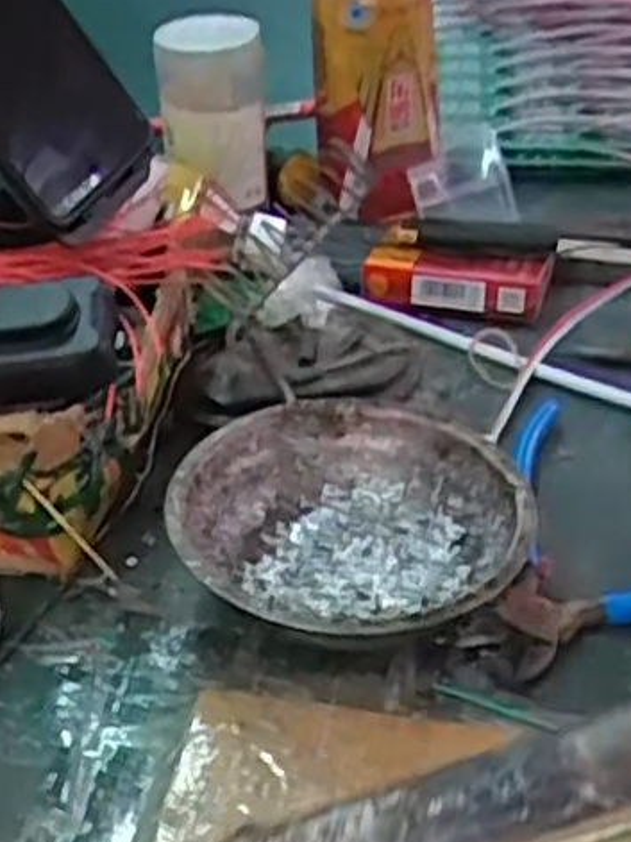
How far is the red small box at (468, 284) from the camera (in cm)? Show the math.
Opposite edges: (360, 273), (548, 286)
Actual span ≈ 9.5 cm
Span in the image = √((548 − 360)² + (286 − 273)²) = 188 px
Focal length ≈ 1150 px
Depth = focal length × actual span ÷ span in the image = 1150 × 9.5 ÷ 188 = 58.1 cm
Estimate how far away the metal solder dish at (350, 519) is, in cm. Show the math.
Opposite edges: (162, 514), (536, 511)
Actual span ≈ 13.7 cm
Span in the image = √((536 − 162)² + (514 − 511)²) = 374 px
Depth = focal length × actual span ÷ span in the image = 1150 × 13.7 ÷ 374 = 42.1 cm
